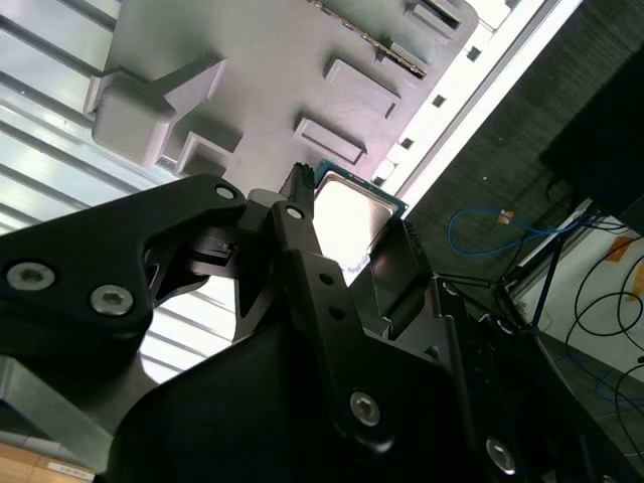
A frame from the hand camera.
How much further from the camera does the spot at (515,125) appear to be than the spot at (249,324)?
A. 357.0 centimetres B. 57.8 centimetres C. 194.6 centimetres D. 106.1 centimetres
=> D. 106.1 centimetres
How far into the scene is the spot at (135,205), counting from the camera?
A. 16.0 centimetres B. 8.7 centimetres
=> B. 8.7 centimetres
What's the range from the camera to the spot at (347,62)?
A. 28.7 centimetres B. 14.1 centimetres C. 58.4 centimetres D. 118.7 centimetres
=> A. 28.7 centimetres
The spot at (616,274) — depth?
A. 129.3 centimetres B. 201.5 centimetres
=> A. 129.3 centimetres
From where the camera sits, does the spot at (584,90) lie nearer than the spot at (168,64)?
A. No B. Yes
=> A. No
